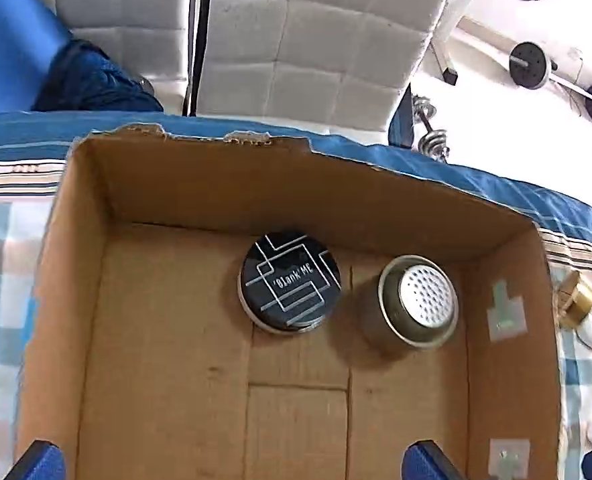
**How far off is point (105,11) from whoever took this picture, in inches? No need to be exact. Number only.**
25

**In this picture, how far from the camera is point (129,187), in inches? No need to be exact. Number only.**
10

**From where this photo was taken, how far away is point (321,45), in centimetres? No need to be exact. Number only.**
67

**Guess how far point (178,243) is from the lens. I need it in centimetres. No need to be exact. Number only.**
31

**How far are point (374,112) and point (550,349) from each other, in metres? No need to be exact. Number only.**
0.64

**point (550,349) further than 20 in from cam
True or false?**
false

